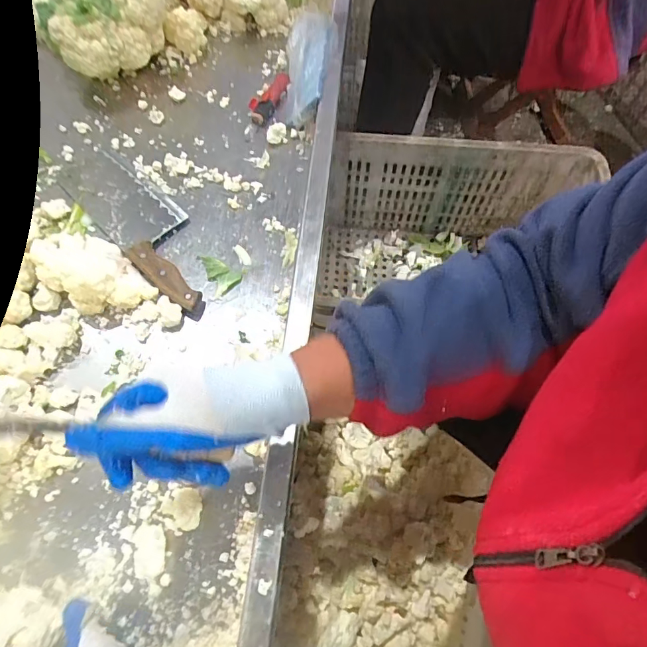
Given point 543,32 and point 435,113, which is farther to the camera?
point 435,113

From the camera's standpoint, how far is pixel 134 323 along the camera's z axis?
1.800ft

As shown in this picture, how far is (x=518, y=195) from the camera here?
37.39 inches

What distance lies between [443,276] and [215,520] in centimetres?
32.6

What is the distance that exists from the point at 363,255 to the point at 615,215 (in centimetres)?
79.8

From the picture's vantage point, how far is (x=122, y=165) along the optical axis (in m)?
0.663

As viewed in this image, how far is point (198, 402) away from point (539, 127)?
1.363m

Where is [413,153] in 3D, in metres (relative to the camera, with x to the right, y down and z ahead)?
(0.174, -0.327, 0.866)

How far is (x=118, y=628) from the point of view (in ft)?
1.362

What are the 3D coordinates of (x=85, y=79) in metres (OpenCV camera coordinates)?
(-0.397, -0.406, 0.752)

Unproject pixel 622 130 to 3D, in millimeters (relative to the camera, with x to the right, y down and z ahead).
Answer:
(830, -534, 1251)

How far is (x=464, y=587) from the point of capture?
59.9cm

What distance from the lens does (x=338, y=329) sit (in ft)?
1.078

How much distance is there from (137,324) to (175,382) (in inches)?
3.66

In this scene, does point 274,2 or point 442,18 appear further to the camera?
point 442,18

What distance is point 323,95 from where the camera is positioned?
2.093 ft

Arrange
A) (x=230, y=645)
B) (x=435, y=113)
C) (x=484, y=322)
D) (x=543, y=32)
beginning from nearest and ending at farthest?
(x=484, y=322) < (x=230, y=645) < (x=543, y=32) < (x=435, y=113)

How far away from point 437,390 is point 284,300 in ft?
0.903

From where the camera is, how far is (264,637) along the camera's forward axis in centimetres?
36.8

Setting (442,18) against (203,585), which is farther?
(442,18)

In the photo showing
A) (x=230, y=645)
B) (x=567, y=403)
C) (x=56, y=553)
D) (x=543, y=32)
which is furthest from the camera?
(x=543, y=32)

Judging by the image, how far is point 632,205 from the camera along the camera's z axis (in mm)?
263

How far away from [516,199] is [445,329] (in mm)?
770
